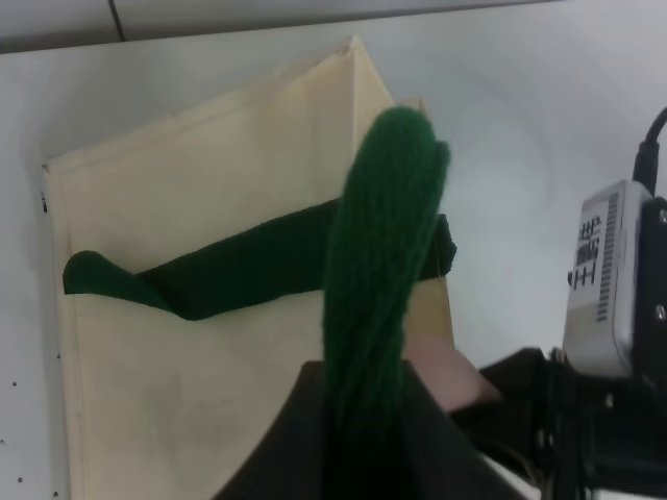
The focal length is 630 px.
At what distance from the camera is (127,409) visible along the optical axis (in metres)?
0.422

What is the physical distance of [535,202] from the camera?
1.545 feet

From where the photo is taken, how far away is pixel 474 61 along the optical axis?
0.484 metres

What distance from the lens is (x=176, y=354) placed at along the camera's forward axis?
0.431m

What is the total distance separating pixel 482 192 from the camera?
0.468 metres

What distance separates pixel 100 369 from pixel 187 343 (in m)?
0.058

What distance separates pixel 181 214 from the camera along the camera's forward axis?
0.436m

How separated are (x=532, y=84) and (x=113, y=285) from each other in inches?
13.31

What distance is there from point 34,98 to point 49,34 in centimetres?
5.8

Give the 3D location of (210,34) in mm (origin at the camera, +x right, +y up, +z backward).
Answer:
(-90, 155, -467)

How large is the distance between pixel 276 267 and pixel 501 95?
0.220m

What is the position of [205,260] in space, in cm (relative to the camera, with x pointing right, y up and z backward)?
(-8.4, -0.9, -41.8)

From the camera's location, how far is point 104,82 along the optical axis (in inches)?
17.72

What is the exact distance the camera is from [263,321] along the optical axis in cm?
44.1

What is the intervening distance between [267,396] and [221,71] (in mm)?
233

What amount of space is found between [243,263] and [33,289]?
143mm

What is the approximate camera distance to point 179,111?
0.446 meters

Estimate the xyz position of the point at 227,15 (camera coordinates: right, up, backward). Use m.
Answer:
(-0.078, 0.173, -0.476)
